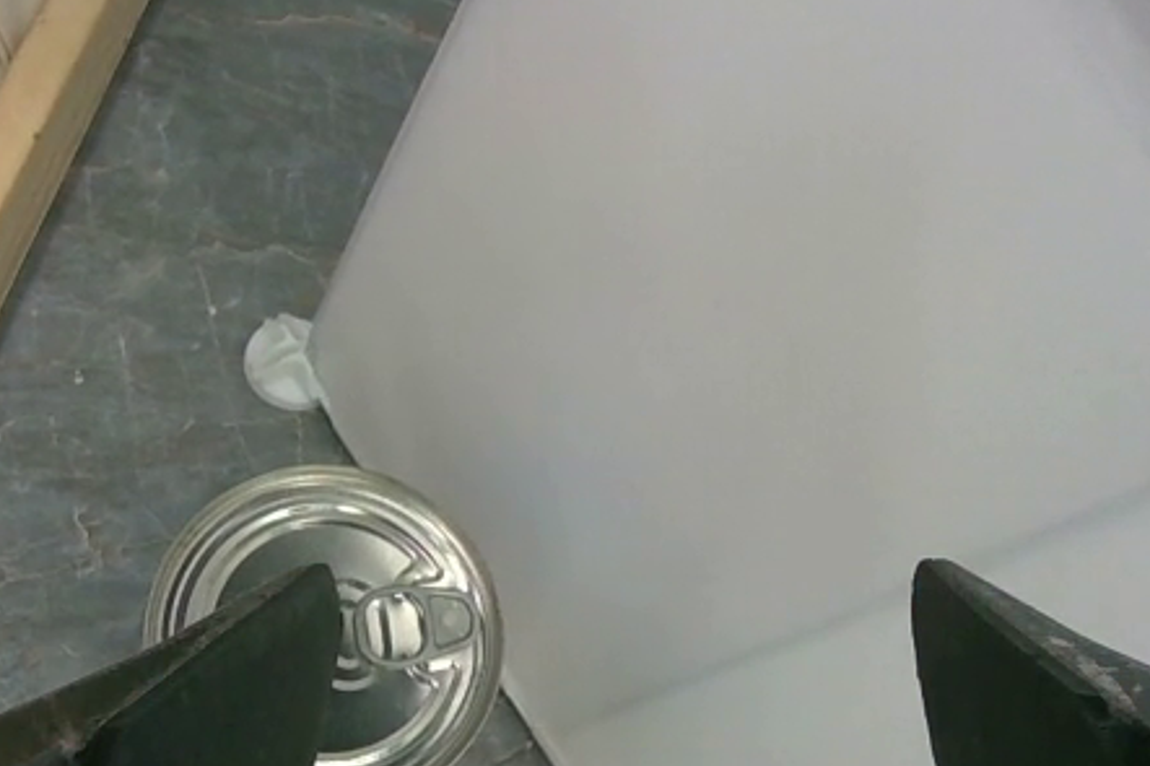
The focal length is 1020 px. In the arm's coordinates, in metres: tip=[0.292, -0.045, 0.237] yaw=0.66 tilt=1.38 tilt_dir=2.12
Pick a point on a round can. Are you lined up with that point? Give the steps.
Round can: pixel (416, 684)
Going straight down, the gripper lands at: (386, 735)
Offset right in the picture ≈ 0.007 m
Offset up in the picture ≈ 0.014 m
Picture right, in the arm's axes = (cos(yaw), sin(yaw)) = (cos(0.66), sin(0.66)) = (0.790, 0.613)
Picture up, in the arm's axes = (-sin(yaw), cos(yaw)) = (-0.613, 0.790)
Move = offset right × picture right + offset up × picture up = 0.007 × (0.790, 0.613) + 0.014 × (-0.613, 0.790) = (-0.003, 0.015) m
Target = tip + move = (0.292, -0.045) + (-0.003, 0.015) = (0.289, -0.030) m
Distance to move = √((-0.003)² + 0.015²) = 0.015 m
Lined up (within 0.02 m)? 0.015 < 0.02, so yes
